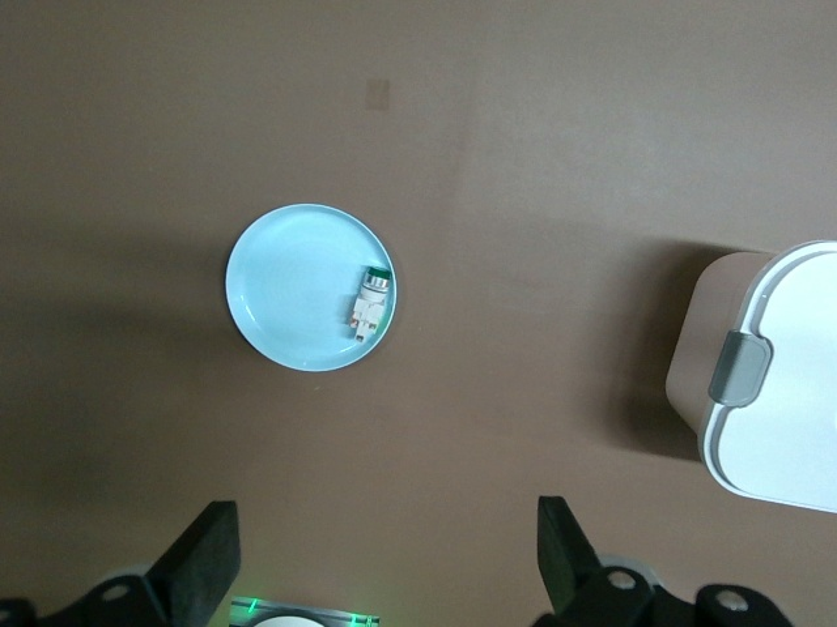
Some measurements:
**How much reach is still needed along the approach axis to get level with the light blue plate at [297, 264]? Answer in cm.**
Approximately 40.2 centimeters

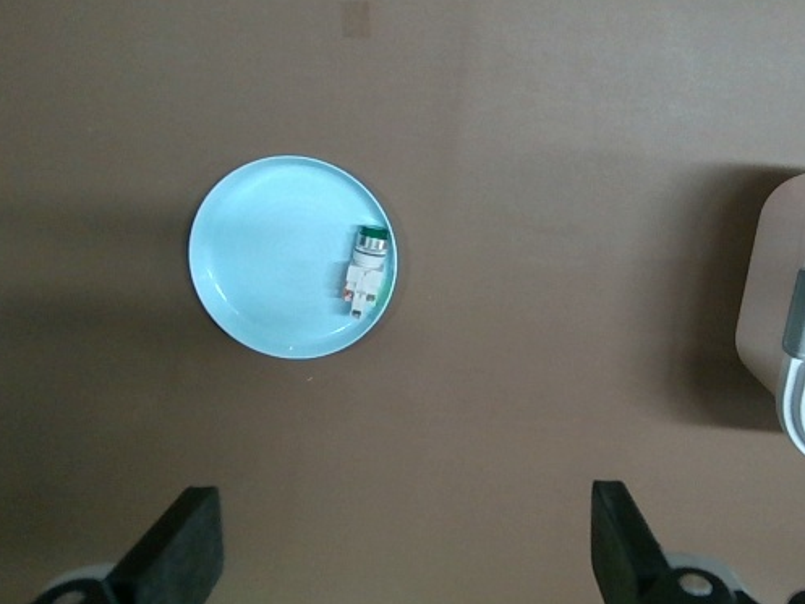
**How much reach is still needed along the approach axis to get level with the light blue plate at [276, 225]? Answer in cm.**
Approximately 40.9 centimeters

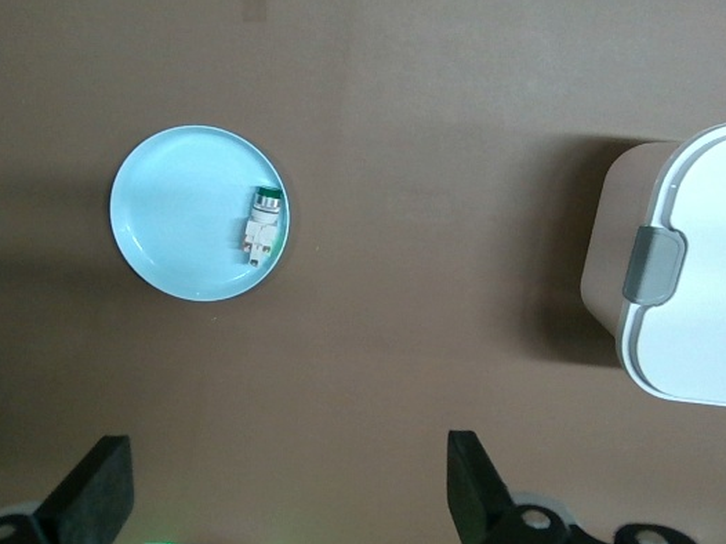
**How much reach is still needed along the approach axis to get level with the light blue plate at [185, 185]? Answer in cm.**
Approximately 40.4 centimeters

